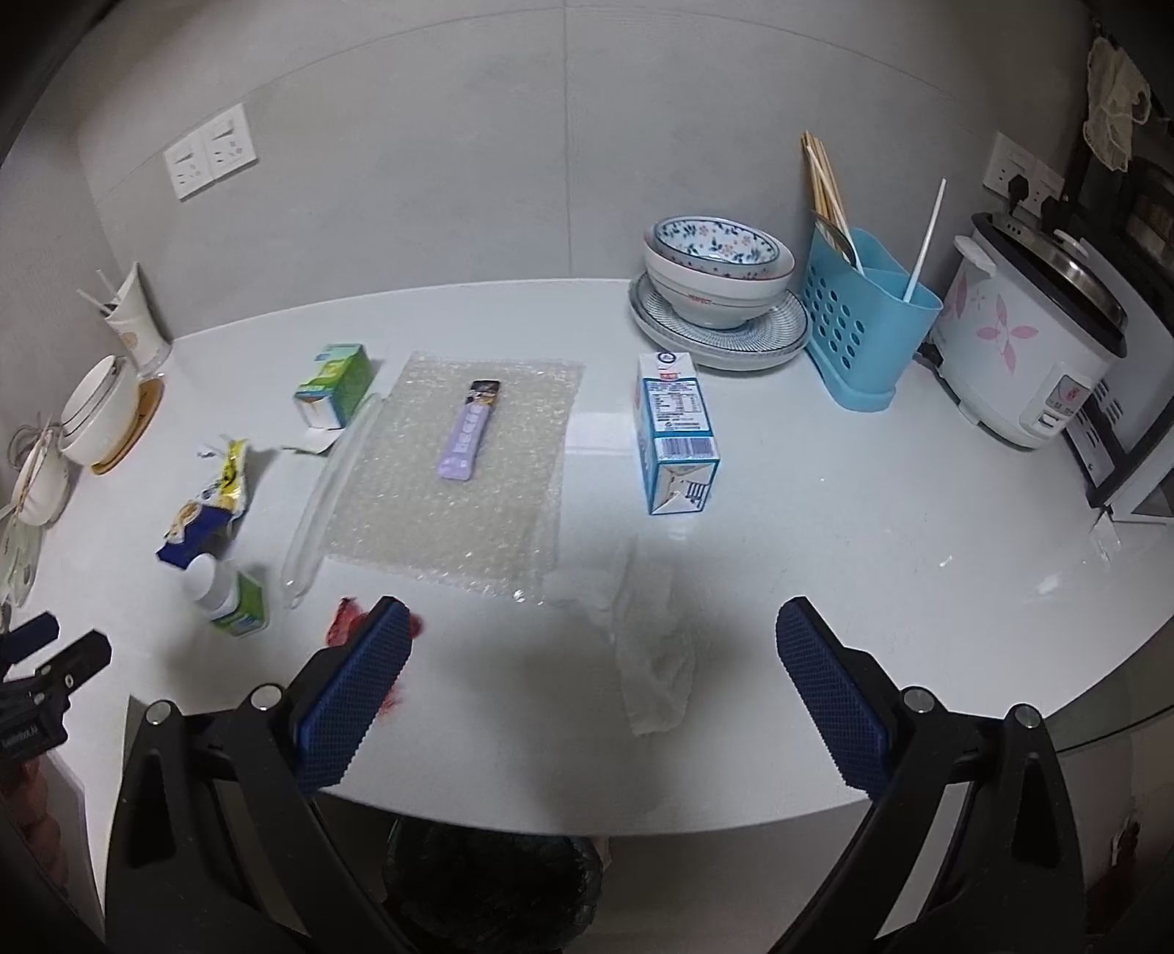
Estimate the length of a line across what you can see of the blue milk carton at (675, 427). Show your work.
Real size ≈ 12.3 cm
Endpoints: (665, 350), (687, 513)
Size in the image = sqrt((687 - 665)^2 + (513 - 350)^2) = 164 px
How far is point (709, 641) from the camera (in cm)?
27.2
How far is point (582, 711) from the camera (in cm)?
24.8
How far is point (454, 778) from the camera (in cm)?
21.9
